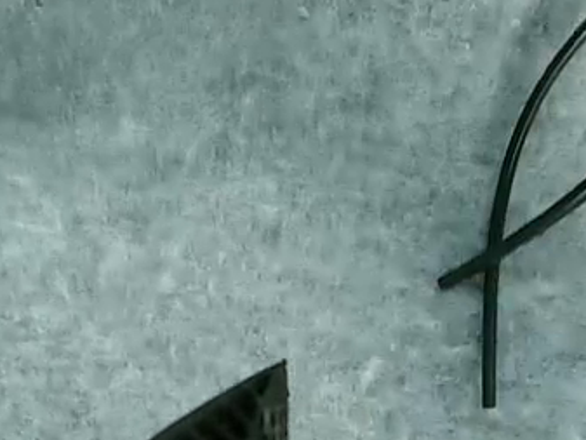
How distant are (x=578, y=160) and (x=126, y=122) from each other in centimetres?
11.7

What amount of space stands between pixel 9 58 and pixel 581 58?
0.146m

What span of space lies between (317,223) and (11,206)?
0.082 m

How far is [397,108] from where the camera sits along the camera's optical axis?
0.663ft

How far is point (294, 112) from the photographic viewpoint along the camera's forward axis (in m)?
0.205

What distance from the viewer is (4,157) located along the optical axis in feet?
0.701

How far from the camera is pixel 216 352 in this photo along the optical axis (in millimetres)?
213

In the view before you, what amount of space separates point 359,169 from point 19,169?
0.090 metres

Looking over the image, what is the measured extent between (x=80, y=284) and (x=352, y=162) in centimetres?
8.1

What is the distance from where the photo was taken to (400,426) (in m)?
0.211

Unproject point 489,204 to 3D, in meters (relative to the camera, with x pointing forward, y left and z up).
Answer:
(0.203, -0.051, 0.004)

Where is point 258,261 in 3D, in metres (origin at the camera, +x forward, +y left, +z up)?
(0.210, 0.009, -0.011)

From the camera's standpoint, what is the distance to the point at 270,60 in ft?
0.669

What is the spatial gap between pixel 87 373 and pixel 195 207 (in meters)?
0.056

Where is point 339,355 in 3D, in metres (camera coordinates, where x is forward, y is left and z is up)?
(0.210, -0.013, -0.037)

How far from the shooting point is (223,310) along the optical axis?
0.695 ft

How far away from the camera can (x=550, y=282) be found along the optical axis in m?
0.203

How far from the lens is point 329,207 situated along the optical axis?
207 millimetres
